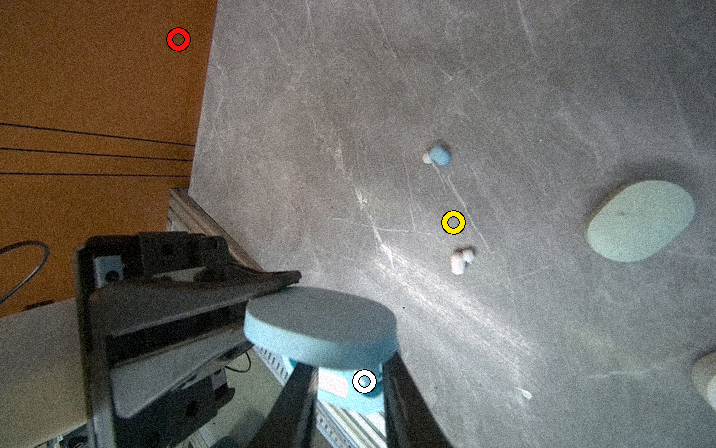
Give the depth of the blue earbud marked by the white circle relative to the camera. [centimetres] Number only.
10.2

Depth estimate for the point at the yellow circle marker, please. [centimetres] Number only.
26.6

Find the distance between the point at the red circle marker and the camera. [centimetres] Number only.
46.0

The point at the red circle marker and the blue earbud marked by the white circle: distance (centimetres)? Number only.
60.5

